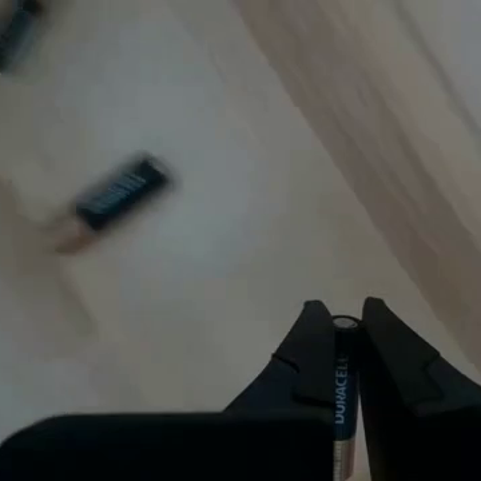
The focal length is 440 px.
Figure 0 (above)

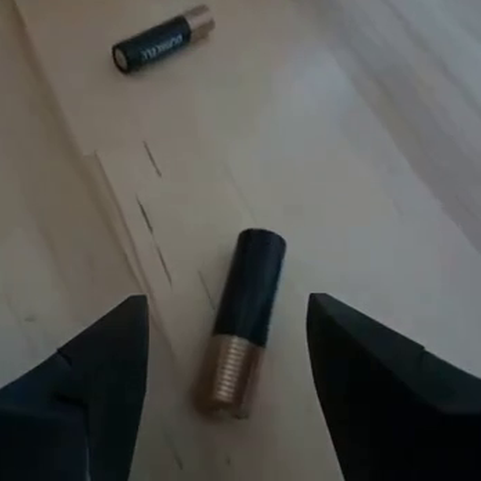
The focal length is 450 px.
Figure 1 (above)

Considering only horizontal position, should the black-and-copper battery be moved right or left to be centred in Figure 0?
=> right
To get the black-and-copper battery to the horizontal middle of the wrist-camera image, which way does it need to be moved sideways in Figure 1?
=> right
